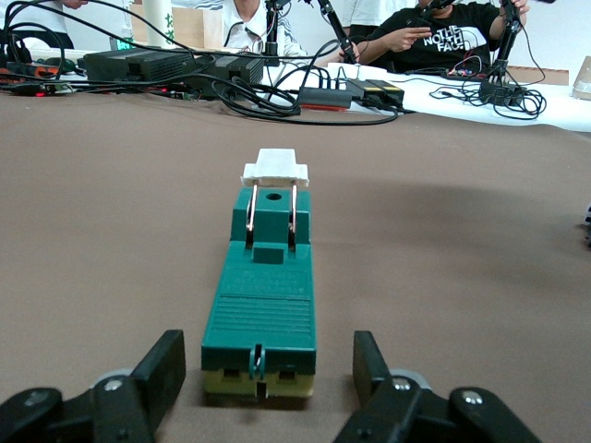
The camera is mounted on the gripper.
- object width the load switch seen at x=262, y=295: 4.3 centimeters
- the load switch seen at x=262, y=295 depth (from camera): 15.5 centimeters
